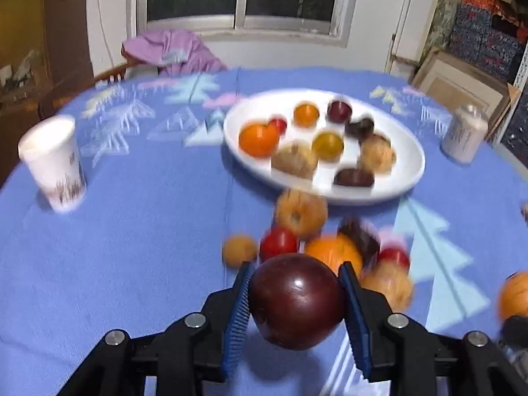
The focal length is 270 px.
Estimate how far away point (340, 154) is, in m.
0.316
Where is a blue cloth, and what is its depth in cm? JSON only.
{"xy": [122, 243], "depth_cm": 21.0}
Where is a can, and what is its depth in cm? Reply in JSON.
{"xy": [463, 134], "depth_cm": 36.8}
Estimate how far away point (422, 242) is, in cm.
25.9
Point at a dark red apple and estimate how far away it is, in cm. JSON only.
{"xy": [297, 303], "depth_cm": 9.5}
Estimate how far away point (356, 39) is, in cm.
130.9
